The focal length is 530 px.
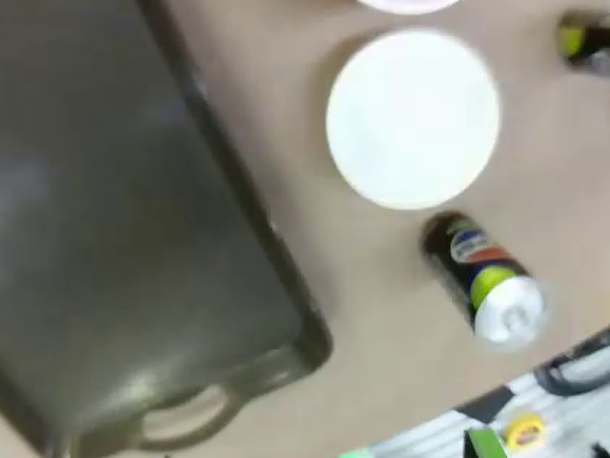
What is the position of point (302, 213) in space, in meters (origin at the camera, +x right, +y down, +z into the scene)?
(-0.002, -0.012, 0.395)

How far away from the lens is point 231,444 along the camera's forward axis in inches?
18.44

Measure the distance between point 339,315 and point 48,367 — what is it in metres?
0.251

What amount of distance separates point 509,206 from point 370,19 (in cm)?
19.7

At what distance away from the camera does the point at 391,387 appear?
49.0cm

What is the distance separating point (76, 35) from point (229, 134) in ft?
0.411

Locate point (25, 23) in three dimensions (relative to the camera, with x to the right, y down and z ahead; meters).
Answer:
(-0.180, -0.136, 0.291)

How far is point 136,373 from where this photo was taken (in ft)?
1.351

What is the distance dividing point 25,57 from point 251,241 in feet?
0.689

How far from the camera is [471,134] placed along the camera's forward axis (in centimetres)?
36.6

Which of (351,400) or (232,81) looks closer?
(232,81)

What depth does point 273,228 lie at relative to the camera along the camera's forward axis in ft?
1.266

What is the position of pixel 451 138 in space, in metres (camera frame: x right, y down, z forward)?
(0.105, -0.066, 0.366)

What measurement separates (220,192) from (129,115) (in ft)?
0.277

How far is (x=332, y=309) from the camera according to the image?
0.435 m

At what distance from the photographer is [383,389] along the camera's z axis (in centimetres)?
48.9

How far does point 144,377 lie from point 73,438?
0.104m

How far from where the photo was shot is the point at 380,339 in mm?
464

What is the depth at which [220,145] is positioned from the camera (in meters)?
0.352
